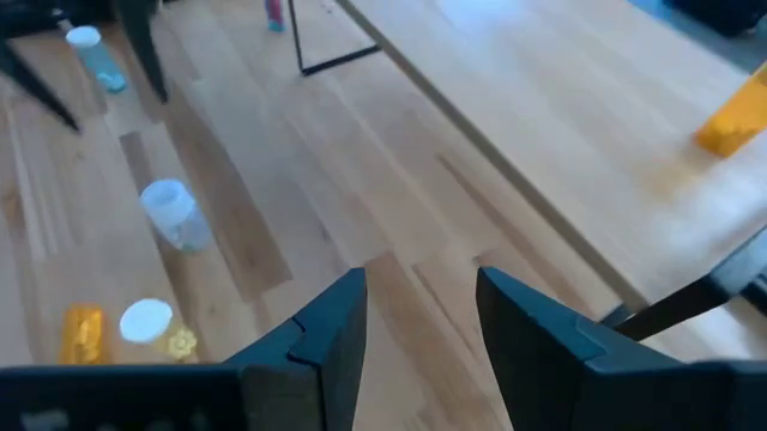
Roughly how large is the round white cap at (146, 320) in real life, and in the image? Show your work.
Real span ≈ 2.8 cm
Endpoints: (120, 320), (170, 320)
Apparent span = 170 - 120 = 50 px
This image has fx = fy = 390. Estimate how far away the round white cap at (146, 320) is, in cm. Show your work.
Distance from the camera = focal length * real span / apparent span = 390 * 2.8 / 50 = 21.8 cm
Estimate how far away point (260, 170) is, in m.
0.37
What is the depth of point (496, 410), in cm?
27.2
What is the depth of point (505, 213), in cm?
36.3
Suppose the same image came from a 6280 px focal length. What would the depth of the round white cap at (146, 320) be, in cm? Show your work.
Distance from the camera = focal length * real span / apparent span = 6280 * 2.8 / 50 = 351.7 cm
